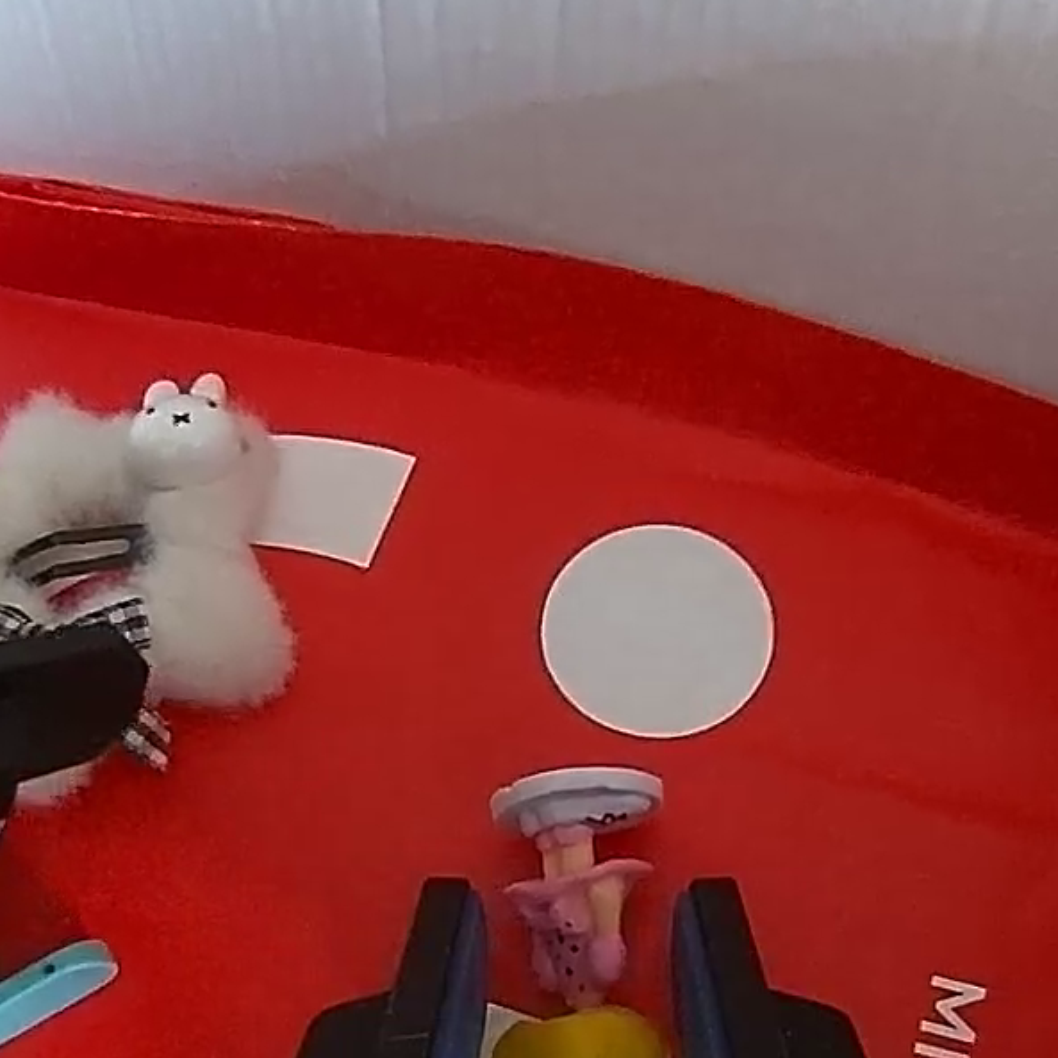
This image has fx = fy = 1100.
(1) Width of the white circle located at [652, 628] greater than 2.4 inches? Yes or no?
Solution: No.
